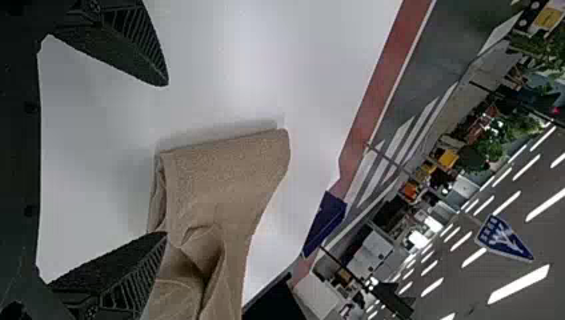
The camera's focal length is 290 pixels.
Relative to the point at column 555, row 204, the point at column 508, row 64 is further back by 2.75 m.
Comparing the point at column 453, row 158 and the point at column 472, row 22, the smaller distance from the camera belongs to the point at column 472, row 22.
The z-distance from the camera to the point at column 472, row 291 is 4.86 m.
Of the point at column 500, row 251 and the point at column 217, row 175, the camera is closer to the point at column 217, row 175.
